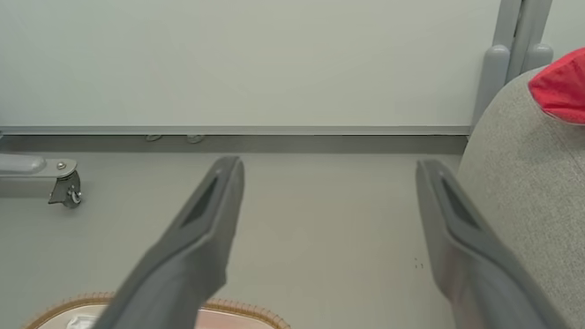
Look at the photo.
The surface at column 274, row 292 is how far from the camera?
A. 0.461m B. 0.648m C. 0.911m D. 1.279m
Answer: B
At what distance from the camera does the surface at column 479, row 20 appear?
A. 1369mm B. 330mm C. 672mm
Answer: C
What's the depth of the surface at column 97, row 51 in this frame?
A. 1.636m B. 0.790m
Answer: B
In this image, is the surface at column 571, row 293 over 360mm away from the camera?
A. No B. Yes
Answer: A
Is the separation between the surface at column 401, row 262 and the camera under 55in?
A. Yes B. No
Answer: A
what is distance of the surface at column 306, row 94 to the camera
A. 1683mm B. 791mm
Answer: B
